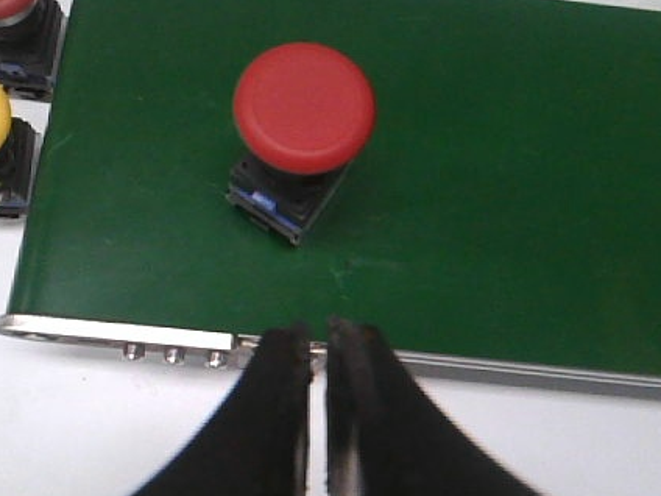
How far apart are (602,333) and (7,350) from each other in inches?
9.17

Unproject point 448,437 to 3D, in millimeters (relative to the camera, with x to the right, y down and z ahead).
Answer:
(12, 20, 83)

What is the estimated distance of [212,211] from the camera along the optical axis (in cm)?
27.0

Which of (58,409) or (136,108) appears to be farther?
(58,409)

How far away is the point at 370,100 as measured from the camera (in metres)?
0.213

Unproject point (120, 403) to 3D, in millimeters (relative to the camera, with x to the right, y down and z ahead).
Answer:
(-86, 63, 317)

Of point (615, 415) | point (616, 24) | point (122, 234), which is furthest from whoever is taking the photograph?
point (615, 415)

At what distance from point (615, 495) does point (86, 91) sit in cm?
26.9

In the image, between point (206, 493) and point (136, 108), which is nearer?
point (206, 493)

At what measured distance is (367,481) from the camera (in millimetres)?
83

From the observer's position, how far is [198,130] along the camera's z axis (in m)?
0.278

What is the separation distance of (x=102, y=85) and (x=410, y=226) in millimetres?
125

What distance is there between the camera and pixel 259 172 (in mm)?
244

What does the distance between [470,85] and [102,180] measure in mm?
143

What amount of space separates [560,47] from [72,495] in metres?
0.261

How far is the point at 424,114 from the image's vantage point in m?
0.289

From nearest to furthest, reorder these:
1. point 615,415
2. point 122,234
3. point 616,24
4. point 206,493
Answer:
point 206,493 < point 122,234 < point 616,24 < point 615,415

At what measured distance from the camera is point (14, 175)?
11.66 inches

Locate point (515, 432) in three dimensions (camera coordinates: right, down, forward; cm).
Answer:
(7.9, 7.8, 33.4)

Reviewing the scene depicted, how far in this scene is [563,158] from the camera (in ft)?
0.953

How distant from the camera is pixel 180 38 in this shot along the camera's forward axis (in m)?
0.285

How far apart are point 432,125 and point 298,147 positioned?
0.097 metres

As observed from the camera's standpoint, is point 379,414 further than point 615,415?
No
